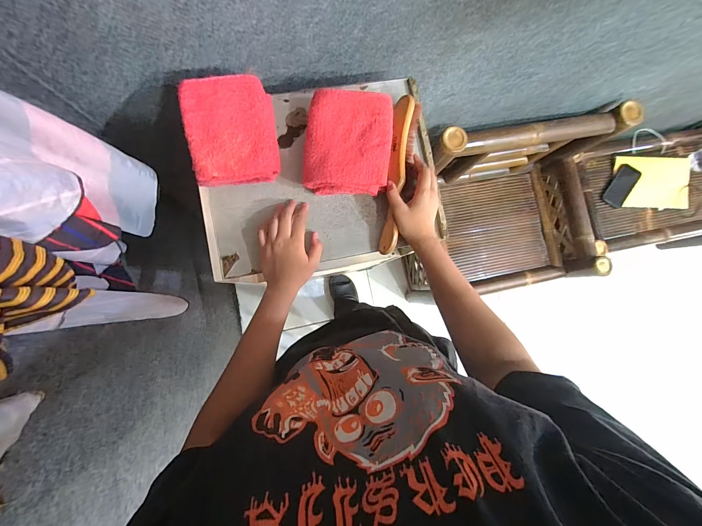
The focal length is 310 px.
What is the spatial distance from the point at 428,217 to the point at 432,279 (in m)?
0.097

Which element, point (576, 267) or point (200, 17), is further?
point (576, 267)

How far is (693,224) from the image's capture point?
116.5 centimetres

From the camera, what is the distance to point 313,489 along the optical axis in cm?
20.6

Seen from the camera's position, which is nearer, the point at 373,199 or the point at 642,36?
the point at 373,199

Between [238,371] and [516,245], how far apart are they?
3.711 feet

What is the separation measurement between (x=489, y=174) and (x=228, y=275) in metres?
1.014

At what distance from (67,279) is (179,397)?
545 millimetres

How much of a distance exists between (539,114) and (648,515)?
3.216 feet

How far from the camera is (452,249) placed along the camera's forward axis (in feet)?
4.095

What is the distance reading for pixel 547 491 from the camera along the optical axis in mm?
178

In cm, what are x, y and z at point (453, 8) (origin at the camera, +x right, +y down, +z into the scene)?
(15.7, -39.0, 47.3)

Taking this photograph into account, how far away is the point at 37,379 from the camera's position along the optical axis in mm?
404

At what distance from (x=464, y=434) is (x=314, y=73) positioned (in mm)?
583

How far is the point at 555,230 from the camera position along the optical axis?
1176 mm

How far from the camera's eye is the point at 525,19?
20.52 inches

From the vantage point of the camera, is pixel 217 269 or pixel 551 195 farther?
pixel 551 195

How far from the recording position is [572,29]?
565mm

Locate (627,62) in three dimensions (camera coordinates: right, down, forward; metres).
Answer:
(0.622, -0.452, 0.695)

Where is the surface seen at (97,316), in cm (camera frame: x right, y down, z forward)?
(-36.9, 7.8, 45.0)

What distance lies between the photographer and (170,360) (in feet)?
2.405

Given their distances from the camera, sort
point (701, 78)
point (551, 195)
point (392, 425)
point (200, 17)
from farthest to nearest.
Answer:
point (551, 195) → point (701, 78) → point (200, 17) → point (392, 425)

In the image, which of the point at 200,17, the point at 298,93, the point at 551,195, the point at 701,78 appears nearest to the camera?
the point at 200,17
